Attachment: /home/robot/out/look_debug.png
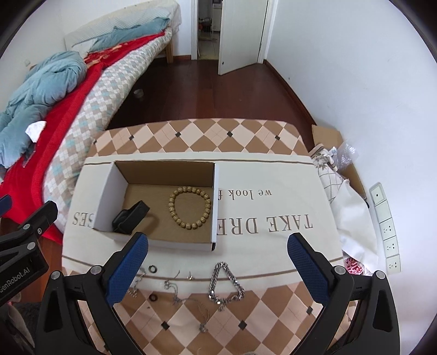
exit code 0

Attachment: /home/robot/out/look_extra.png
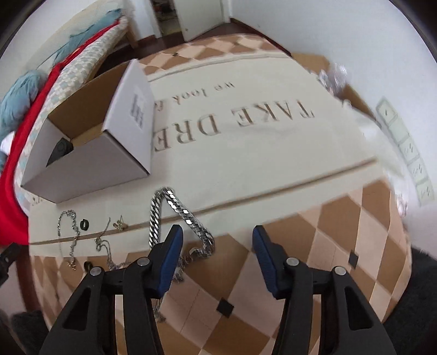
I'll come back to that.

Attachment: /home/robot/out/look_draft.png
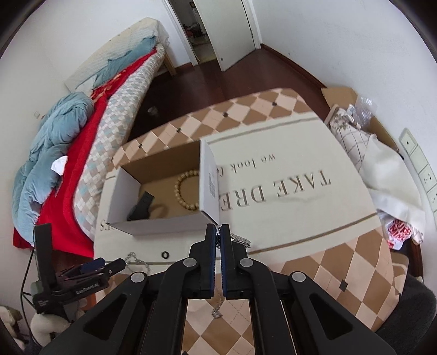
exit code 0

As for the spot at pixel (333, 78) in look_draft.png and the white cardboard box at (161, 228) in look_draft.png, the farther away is the spot at pixel (333, 78) in look_draft.png.
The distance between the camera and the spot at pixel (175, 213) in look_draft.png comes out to 28.6 centimetres.
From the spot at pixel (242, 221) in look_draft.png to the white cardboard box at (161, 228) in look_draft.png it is 12.5 centimetres.
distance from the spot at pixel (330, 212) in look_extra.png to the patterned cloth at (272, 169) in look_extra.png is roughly 6.7 centimetres
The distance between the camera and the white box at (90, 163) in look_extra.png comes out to 11.1 centimetres.
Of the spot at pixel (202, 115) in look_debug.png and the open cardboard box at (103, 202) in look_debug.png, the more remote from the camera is the spot at pixel (202, 115) in look_debug.png.
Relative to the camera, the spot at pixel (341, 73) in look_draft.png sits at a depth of 62.0 centimetres.
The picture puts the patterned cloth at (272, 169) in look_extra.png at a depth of 14.5 centimetres.
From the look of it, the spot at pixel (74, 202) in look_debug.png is 27.5 centimetres from the camera.
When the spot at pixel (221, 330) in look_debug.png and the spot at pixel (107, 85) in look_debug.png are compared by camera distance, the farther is the spot at pixel (107, 85) in look_debug.png.
